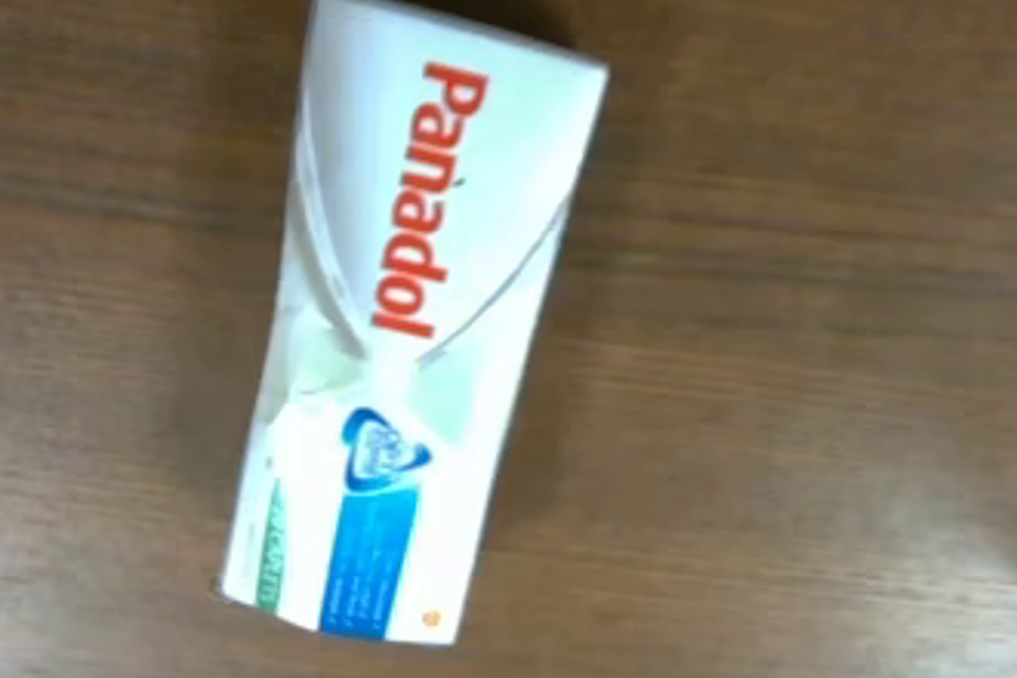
[request] The white cardboard carton, length end to end? [cm] Leave out the unit.
[reply] 11.8
[request] How wide does the white cardboard carton measure? [cm] Leave out the unit.
[reply] 4.5
[request] What's the depth of the white cardboard carton in this frame? [cm] Leave out the unit.
[reply] 17.0
